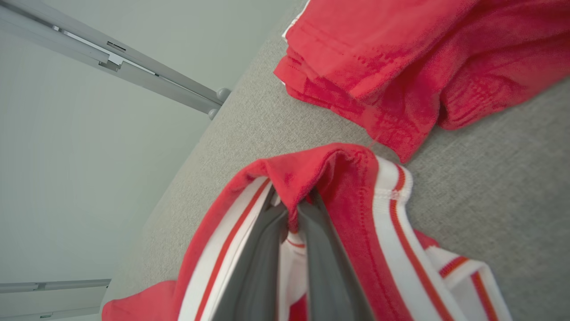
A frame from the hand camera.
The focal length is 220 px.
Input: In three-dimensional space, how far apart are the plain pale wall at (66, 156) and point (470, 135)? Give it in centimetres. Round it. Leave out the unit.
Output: 77
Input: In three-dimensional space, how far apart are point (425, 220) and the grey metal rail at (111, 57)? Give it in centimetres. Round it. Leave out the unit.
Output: 61
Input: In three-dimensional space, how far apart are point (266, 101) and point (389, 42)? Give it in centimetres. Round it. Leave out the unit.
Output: 15
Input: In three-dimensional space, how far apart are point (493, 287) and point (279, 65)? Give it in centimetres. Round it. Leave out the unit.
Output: 18
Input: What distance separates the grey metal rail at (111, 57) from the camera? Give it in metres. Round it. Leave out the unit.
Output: 0.45
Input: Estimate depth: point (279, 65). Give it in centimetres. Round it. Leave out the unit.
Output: 17
